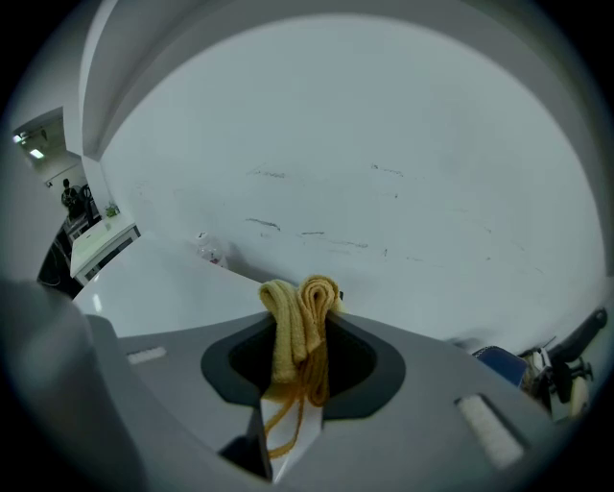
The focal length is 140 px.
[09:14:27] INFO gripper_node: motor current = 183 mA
Q: Please report the distance between the lens and the surface at [293, 313]. I need it in cm.
A: roughly 8.5 centimeters
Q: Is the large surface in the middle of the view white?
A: Yes, it's white.
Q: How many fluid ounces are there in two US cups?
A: 16 US fluid ounces.
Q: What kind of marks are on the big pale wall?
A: It has scattered short, dark scuffs or scratches, mostly running sideways.
Q: Tell me the distance from the viewpoint to the folded yellow cloth at [299, 322]. I need it in cm.
A: roughly 8.3 centimeters
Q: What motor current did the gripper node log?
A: The gripper node logged a motor current of 183 mA.
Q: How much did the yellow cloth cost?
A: I can't tell the cloth's price from a photo.
